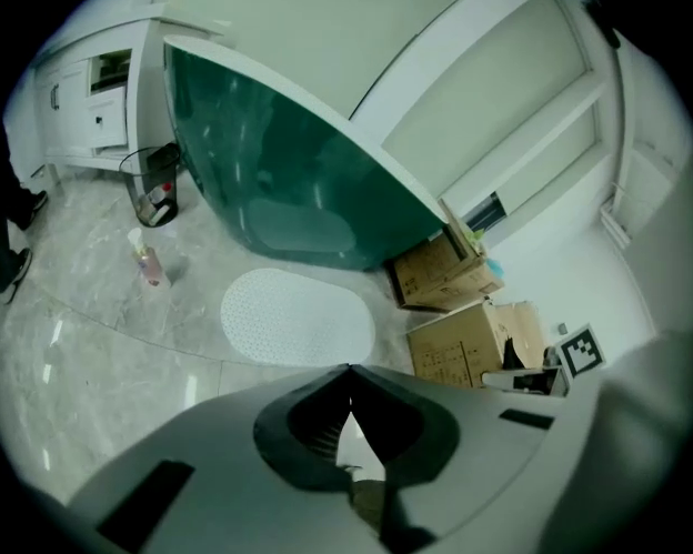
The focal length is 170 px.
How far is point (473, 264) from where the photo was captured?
0.690 metres

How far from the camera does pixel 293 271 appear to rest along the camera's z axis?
759mm

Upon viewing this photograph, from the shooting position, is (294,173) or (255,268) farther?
(255,268)

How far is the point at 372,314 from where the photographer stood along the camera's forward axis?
89.9 centimetres

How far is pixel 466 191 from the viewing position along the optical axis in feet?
3.885

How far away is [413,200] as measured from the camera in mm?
498

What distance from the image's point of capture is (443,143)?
954 mm

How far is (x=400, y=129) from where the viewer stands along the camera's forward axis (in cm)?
88.7

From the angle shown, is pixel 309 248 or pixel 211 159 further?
pixel 309 248

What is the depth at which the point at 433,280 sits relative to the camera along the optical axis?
2.854ft

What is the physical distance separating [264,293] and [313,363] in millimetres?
337

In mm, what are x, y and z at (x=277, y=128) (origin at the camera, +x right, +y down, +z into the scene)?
(-142, -302, 261)

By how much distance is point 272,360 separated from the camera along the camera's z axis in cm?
53.1

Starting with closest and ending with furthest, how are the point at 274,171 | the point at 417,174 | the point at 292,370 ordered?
1. the point at 274,171
2. the point at 292,370
3. the point at 417,174

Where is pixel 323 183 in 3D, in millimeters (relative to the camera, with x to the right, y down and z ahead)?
(-61, -249, 412)

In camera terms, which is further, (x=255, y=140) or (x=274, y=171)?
(x=274, y=171)

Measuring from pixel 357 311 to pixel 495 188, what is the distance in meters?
1.530

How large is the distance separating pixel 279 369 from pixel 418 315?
3.180 ft

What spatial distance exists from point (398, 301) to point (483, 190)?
117.7 cm

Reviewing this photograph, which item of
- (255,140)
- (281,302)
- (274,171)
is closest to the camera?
(255,140)

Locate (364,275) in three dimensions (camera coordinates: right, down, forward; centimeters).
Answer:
(11.2, -0.7, 102.4)

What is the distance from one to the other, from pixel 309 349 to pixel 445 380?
0.678m

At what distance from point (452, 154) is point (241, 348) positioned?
178.6 centimetres
